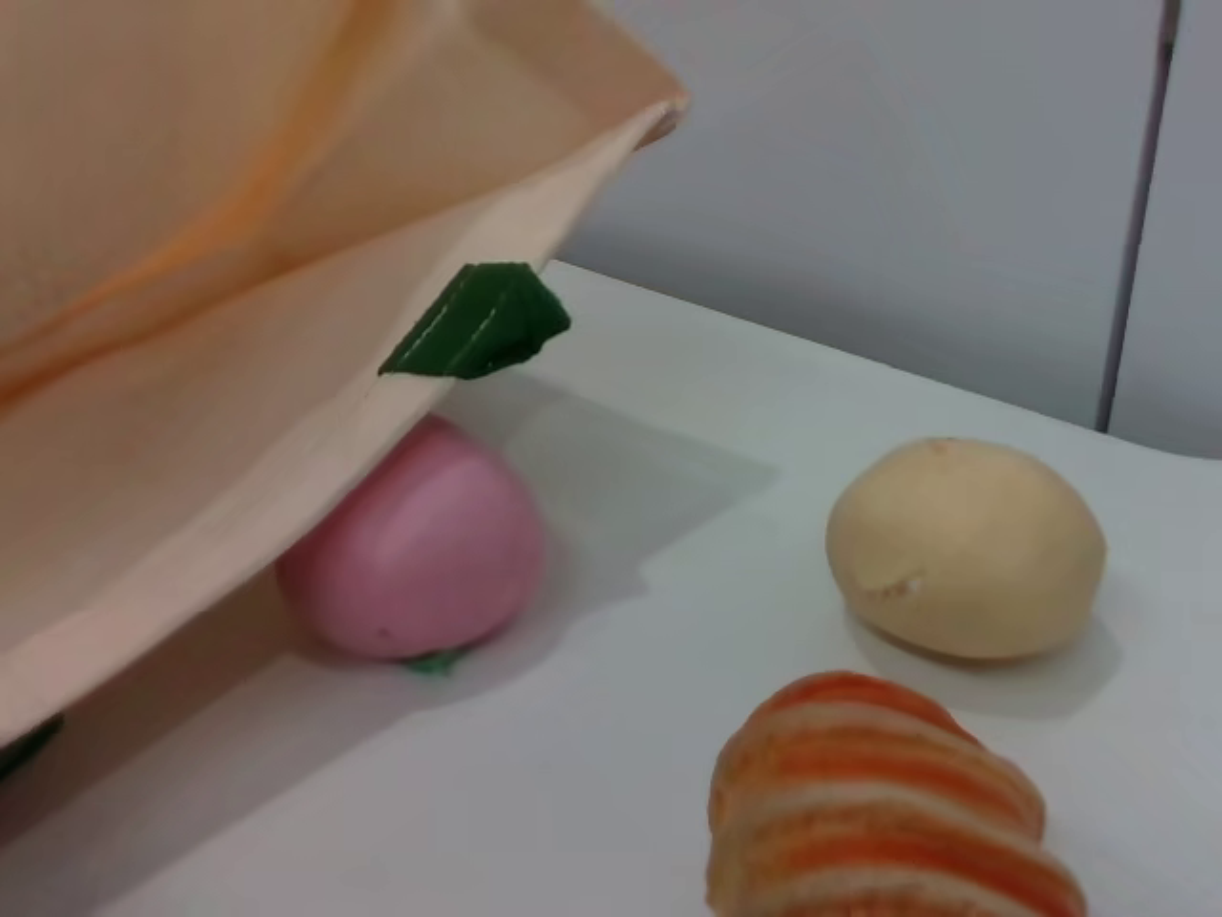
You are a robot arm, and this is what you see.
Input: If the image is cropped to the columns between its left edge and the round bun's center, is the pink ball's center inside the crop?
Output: yes
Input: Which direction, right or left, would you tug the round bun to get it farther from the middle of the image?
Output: right
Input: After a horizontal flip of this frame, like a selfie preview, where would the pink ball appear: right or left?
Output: right
